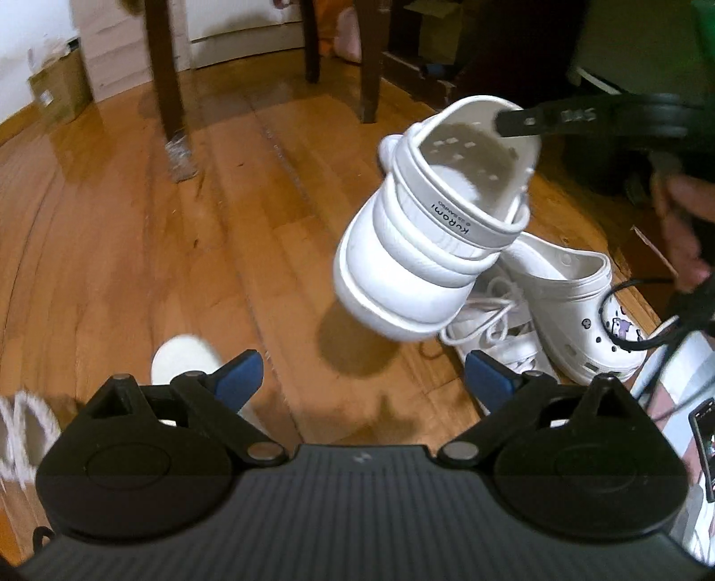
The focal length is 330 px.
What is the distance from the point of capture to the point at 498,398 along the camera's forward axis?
0.328 ft

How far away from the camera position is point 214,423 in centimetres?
7.0

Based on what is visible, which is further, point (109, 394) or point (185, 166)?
point (185, 166)

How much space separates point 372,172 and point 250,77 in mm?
714

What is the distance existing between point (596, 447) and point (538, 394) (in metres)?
0.027

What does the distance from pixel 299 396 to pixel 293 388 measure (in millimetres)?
10

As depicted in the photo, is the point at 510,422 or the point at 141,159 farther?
the point at 141,159

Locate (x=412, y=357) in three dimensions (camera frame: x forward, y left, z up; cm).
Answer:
(36.5, -5.8, -8.0)

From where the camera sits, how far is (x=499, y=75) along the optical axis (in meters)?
0.703

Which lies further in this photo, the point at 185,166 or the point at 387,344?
the point at 185,166

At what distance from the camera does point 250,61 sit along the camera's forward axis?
104.5 centimetres

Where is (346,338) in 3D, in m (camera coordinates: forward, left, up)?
(0.377, 0.015, -0.059)

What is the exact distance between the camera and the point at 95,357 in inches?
13.05

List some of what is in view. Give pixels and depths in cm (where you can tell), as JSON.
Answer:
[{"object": "wooden floor", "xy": [134, 250], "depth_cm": 44.3}, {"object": "white sneaker", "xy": [496, 331], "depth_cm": 29.1}, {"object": "white clog", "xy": [429, 233]}]

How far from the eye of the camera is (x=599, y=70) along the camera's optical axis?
0.433m

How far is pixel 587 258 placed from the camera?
31.6 centimetres

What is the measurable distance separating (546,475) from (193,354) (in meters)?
0.347

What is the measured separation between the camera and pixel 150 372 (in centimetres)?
33.1
